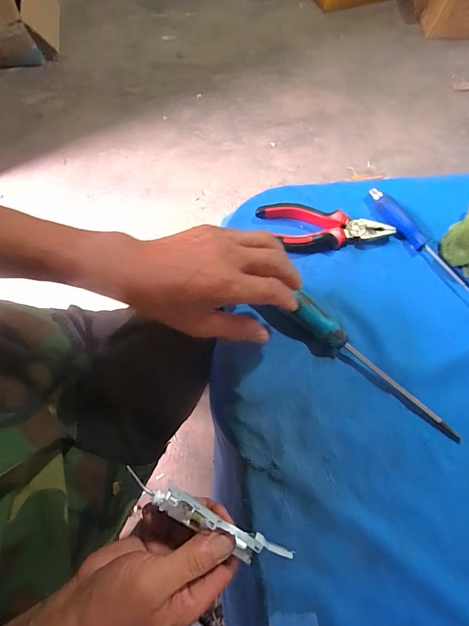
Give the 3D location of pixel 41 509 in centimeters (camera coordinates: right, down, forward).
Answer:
(-18.6, 18.8, 30.2)

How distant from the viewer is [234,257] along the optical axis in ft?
0.838

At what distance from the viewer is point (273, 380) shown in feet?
1.108

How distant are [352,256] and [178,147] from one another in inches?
40.84

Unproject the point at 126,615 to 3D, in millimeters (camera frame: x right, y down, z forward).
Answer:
(-75, 209, 220)

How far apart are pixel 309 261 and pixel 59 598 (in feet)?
1.262

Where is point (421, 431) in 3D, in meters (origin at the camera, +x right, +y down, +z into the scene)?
(0.185, 0.119, 0.335)

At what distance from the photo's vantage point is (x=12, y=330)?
0.376 meters

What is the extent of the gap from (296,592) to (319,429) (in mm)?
137

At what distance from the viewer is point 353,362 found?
350mm

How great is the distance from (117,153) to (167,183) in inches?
8.01

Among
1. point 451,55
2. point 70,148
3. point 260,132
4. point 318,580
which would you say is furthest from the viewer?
point 451,55

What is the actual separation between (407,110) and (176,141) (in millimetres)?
911

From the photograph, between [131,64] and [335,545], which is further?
[131,64]

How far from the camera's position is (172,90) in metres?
1.293

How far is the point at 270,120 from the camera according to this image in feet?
4.194

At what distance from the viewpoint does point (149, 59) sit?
1322 millimetres

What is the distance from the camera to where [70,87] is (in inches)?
48.41

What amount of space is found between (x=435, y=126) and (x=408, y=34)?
48.9cm

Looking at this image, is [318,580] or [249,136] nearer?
[318,580]

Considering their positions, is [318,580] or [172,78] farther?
[172,78]

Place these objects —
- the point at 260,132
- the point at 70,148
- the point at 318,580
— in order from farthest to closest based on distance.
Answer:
the point at 260,132 > the point at 70,148 > the point at 318,580

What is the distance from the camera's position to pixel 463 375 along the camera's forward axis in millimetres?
360
